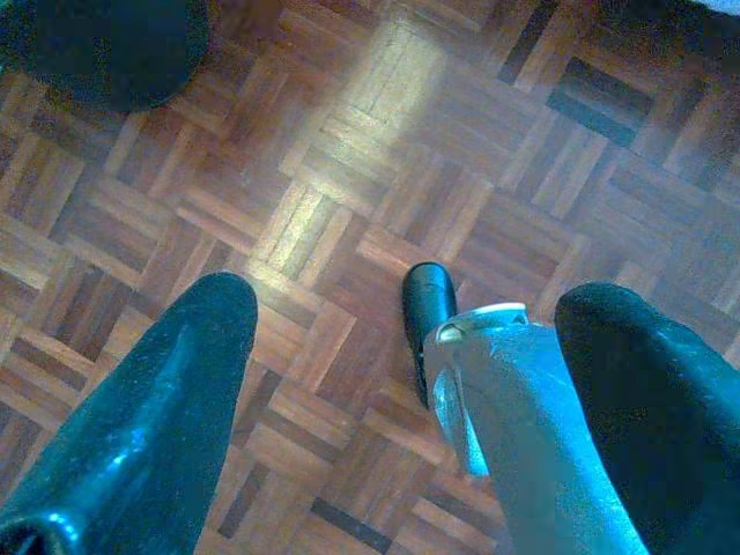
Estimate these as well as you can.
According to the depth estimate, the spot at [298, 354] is 662 mm from the camera.
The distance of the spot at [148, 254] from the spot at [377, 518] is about 505 mm.
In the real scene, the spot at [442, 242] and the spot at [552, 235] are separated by 152 mm, point to point.
